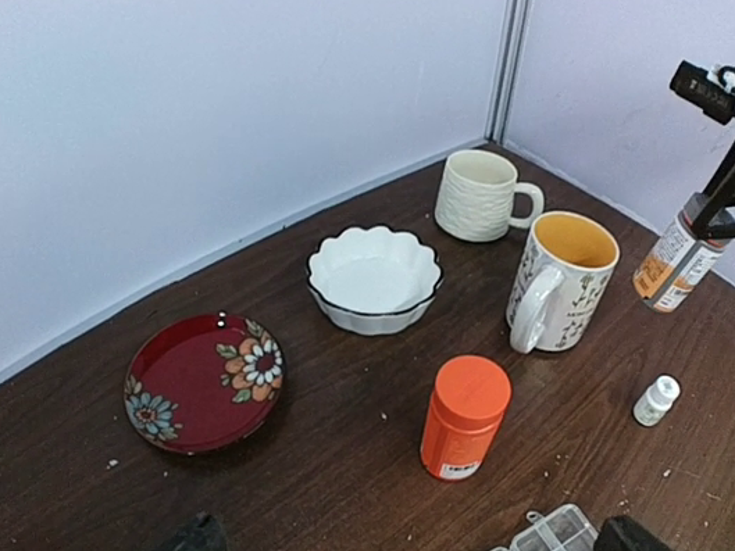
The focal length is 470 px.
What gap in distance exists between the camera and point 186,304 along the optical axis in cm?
49.9

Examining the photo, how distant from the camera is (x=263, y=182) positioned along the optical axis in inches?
22.75

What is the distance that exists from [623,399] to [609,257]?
0.14 m

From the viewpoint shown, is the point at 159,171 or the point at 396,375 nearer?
the point at 396,375

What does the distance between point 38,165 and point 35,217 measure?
5.4 centimetres

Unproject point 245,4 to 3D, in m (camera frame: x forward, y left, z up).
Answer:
(0.433, 0.134, 0.288)

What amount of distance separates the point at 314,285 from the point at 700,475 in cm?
43.1

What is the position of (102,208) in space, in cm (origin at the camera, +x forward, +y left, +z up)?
(44.6, 28.5, 7.4)

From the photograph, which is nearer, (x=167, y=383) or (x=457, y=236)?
(x=167, y=383)

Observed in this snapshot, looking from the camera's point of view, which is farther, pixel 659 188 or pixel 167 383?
pixel 659 188

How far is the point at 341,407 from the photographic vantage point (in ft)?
1.33

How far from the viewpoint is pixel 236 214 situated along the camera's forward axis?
57.6cm

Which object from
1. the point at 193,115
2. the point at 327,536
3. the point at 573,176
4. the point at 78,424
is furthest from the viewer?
the point at 573,176

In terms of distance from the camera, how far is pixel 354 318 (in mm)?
440

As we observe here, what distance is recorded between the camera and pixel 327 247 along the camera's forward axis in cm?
50.7

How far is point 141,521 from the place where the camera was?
0.32 m

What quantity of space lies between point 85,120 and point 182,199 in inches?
6.01

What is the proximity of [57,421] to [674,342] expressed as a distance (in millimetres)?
676

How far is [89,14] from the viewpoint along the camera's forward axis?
33.6 centimetres

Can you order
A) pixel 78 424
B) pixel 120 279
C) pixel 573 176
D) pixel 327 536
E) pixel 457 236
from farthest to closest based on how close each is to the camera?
pixel 573 176, pixel 457 236, pixel 120 279, pixel 78 424, pixel 327 536

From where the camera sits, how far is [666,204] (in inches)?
25.12

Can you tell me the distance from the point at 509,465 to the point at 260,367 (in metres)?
0.24

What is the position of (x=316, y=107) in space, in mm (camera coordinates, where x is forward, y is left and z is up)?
(569, 67, 214)
